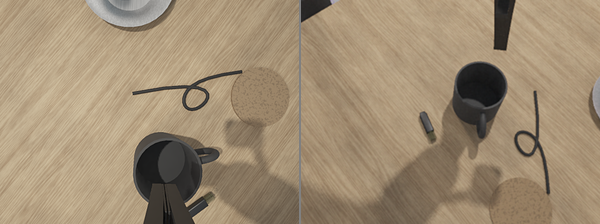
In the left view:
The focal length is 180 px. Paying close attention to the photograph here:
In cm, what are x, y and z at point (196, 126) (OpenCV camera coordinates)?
(7.8, 2.4, 30.4)

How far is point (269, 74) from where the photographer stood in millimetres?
310

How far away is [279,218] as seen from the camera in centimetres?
31.1

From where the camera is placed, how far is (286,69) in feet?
1.04

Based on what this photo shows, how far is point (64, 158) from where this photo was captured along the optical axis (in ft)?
0.95

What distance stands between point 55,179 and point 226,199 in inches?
10.97

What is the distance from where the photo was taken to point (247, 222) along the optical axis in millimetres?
307

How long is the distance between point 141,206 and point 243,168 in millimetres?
182

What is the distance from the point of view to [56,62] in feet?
0.95

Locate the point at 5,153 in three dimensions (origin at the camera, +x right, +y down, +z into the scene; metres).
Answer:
(-0.222, 0.065, 0.283)

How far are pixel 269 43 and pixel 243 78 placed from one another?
80mm

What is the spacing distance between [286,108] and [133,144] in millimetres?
266

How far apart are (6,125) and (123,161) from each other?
7.48 inches

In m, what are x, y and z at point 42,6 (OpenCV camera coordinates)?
(-0.169, -0.168, 0.290)

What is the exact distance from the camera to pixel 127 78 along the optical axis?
297 mm

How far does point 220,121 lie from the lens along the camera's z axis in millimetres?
307

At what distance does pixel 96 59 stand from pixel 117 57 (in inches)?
1.33

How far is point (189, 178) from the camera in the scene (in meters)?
0.26
